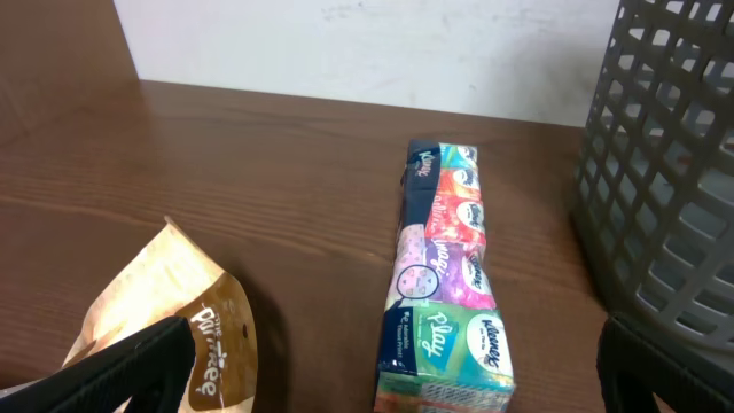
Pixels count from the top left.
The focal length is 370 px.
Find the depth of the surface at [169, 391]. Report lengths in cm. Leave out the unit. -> 9
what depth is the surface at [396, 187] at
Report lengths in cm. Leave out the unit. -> 43
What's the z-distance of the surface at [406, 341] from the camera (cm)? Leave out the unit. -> 21
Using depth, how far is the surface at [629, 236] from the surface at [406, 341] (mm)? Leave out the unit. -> 180
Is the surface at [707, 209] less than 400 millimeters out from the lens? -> Yes
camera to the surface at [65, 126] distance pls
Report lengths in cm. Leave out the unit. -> 52
